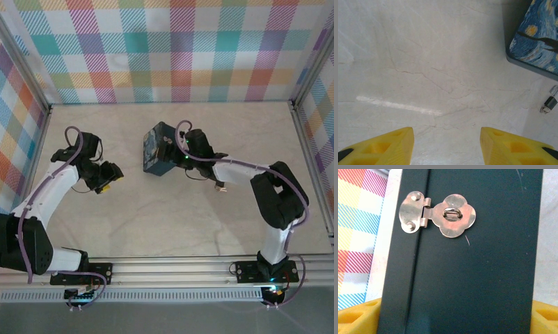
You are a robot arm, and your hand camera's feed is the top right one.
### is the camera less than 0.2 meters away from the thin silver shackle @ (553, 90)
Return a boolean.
False

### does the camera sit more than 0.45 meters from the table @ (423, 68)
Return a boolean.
False

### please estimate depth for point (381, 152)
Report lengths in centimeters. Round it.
7

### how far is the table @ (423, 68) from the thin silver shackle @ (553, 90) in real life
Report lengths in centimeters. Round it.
37

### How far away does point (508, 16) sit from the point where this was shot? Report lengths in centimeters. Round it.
22

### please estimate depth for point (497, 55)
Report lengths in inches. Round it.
9

